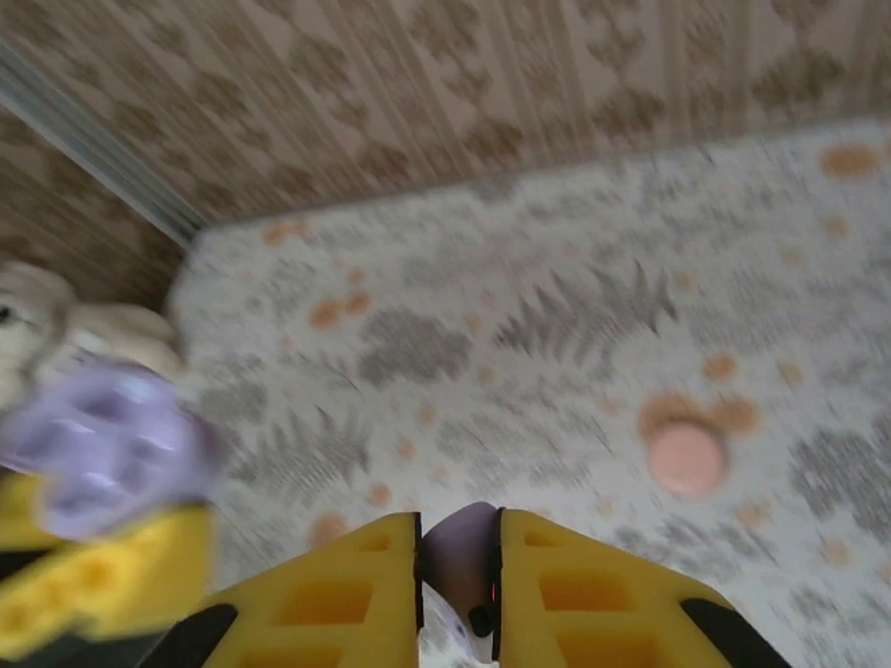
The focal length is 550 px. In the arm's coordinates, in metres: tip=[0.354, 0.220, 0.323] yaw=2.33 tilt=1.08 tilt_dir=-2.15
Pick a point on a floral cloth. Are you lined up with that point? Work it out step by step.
Floral cloth: pixel (437, 351)
Spot straight below the gripper: (456, 540)
Error right in the picture ≈ -0.142 m
Error up in the picture ≈ 0.249 m
Picture right, in the arm's axes = (cos(yaw), sin(yaw)) = (cos(2.33), sin(2.33)) = (-0.688, 0.725)
Picture up, in the arm's axes = (-sin(yaw), cos(yaw)) = (-0.725, -0.688)
Move = error right × picture right + error up × picture up = -0.142 × (-0.688, 0.725) + 0.249 × (-0.725, -0.688) = (-0.083, -0.274) m
New position = tip + move = (0.354, 0.220) + (-0.083, -0.274) = (0.271, -0.054) m
Length of the move = √((-0.083)² + (-0.274)²) = 0.286 m
Lined up (within 0.02 m)? 0.286 ≥ 0.02, so no
